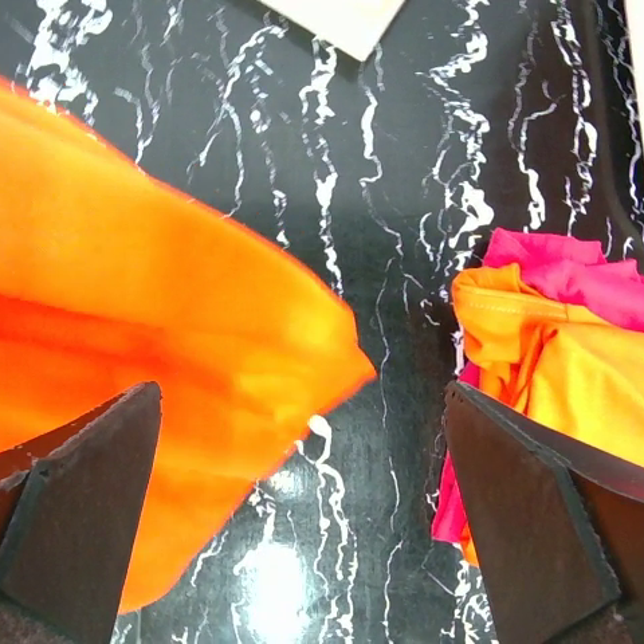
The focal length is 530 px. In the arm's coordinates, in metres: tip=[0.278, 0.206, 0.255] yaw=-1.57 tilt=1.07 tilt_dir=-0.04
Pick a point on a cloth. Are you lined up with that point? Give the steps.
Cloth: at (565, 269)
Where the gripper would land if lowered straight down: (279, 417)
Error right in the picture ≈ 0.189 m
Error up in the picture ≈ 0.094 m
Picture right, in the arm's axes = (cos(yaw), sin(yaw)) = (cos(-1.57), sin(-1.57)) = (0.001, -1.000)
Picture up, in the arm's axes = (-sin(yaw), cos(yaw)) = (1.000, 0.001)
Move = error right · picture right + error up · picture up = 0.189 · (0.001, -1.000) + 0.094 · (1.000, 0.001) = (0.094, -0.189) m
Target = tip + move = (0.278, 0.206) + (0.094, -0.189) = (0.372, 0.017) m
Length of the move = √(0.094² + (-0.189)²) = 0.211 m
Lined up (within 0.02 m)? 0.211 ≥ 0.02, so no
